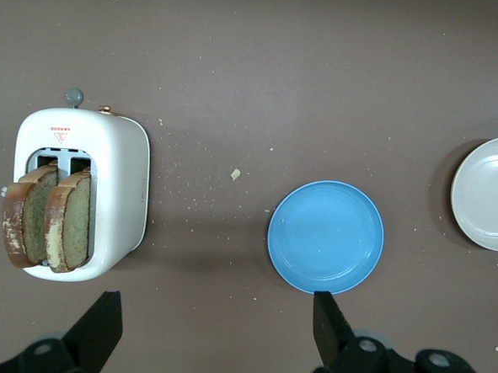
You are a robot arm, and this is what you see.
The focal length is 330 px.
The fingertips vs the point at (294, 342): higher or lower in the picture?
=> Higher.
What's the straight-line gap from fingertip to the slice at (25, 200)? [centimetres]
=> 27.9 cm.
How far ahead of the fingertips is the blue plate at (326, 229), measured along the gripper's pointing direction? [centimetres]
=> 39.8 cm.
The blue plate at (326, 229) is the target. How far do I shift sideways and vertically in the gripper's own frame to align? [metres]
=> Right 0.162 m and down 0.068 m.
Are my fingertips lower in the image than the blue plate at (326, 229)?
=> Yes.
